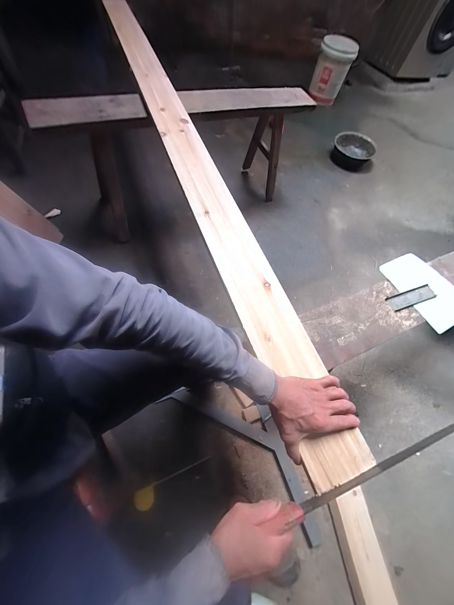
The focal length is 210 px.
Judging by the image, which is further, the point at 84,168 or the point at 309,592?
the point at 84,168

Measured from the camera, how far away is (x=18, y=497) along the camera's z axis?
0.303 metres

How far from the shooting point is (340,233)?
1331mm

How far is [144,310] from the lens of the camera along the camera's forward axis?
26.4 cm

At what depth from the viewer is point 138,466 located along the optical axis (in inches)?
27.39

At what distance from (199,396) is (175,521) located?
36.4 cm

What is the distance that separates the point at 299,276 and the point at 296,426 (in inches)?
37.68

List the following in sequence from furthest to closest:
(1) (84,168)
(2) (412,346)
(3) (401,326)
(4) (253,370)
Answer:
(1) (84,168) > (2) (412,346) > (3) (401,326) > (4) (253,370)

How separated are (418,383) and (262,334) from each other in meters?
0.934

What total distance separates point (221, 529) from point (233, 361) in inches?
9.30

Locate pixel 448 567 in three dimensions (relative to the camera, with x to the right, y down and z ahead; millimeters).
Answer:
(669, 803, 644)

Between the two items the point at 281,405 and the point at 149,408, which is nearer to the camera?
the point at 281,405

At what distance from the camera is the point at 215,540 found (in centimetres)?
29.4

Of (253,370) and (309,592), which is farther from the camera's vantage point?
(309,592)

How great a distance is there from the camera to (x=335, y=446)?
0.378 meters

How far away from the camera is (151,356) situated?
0.428 meters

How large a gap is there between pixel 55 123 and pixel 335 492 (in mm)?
1239

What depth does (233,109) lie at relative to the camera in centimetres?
91.4

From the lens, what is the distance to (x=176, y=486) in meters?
0.711

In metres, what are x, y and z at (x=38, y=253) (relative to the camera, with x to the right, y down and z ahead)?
(-0.176, -0.046, 0.199)

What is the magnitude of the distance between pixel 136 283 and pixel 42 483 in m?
0.359

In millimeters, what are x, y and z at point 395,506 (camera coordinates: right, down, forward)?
(562, 680, 710)

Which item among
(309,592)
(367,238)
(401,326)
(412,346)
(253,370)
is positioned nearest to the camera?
(253,370)
